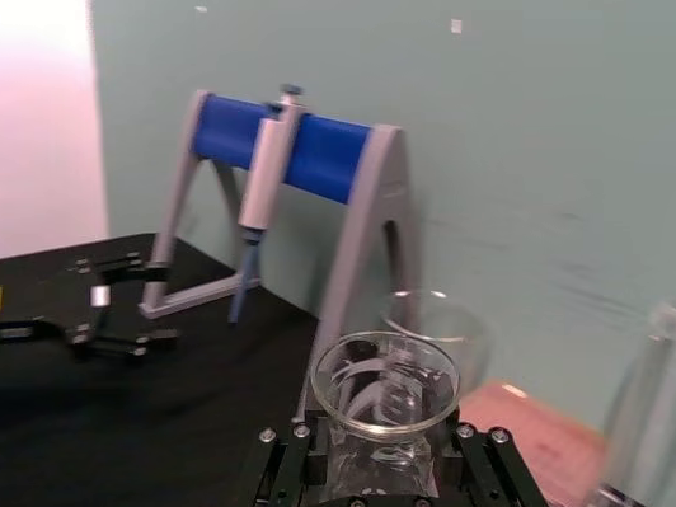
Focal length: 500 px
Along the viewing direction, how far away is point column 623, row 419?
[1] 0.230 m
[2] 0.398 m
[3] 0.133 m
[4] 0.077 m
2
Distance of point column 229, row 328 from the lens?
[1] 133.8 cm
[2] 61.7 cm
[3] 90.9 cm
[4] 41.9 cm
2
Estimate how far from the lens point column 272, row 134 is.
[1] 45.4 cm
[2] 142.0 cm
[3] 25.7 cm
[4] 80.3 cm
1
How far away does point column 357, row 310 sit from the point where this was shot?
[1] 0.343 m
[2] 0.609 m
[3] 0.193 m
2
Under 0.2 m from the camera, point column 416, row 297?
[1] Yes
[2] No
2
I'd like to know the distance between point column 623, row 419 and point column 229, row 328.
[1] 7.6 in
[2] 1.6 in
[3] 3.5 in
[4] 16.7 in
4
